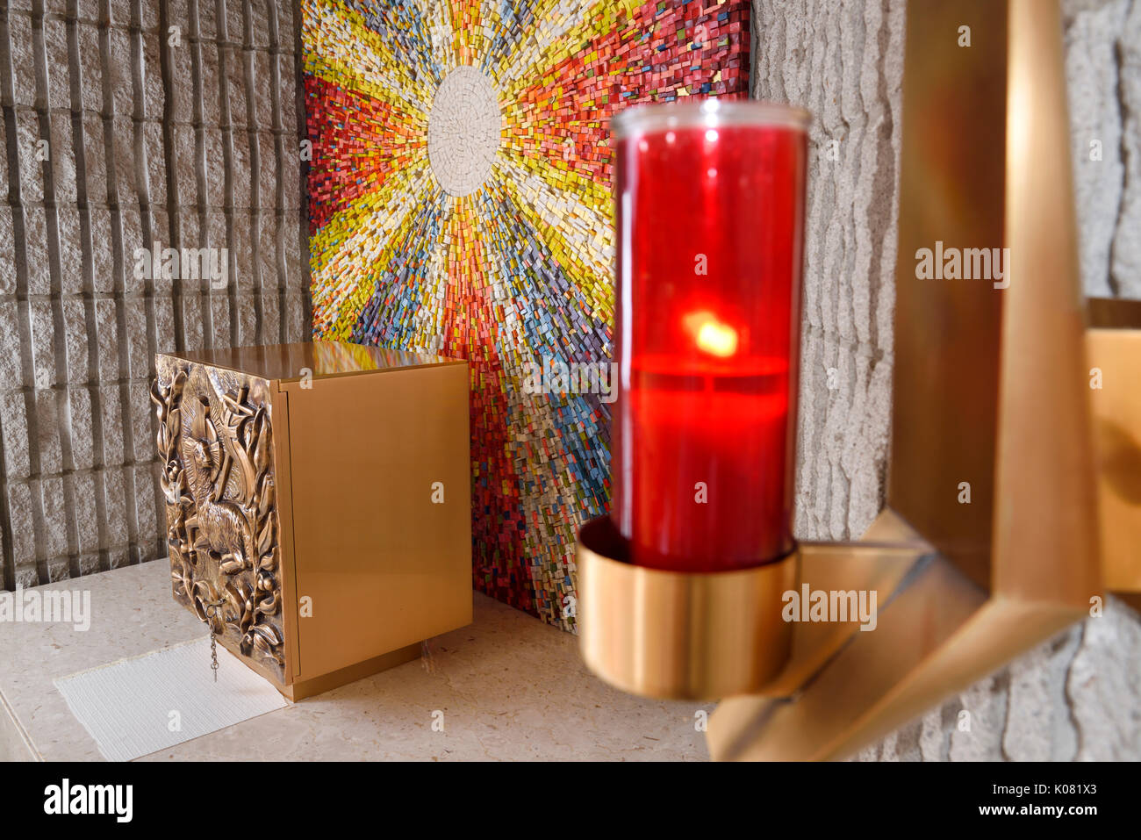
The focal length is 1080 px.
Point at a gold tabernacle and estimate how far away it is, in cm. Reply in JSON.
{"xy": [316, 502], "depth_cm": 106.4}
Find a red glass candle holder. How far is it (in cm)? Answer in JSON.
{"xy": [706, 333], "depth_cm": 47.4}
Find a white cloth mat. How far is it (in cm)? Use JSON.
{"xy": [164, 699], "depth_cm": 110.0}
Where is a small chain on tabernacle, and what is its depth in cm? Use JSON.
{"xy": [212, 635], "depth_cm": 118.2}
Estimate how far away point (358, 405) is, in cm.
107.9
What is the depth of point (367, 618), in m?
1.112
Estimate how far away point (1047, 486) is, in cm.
47.3
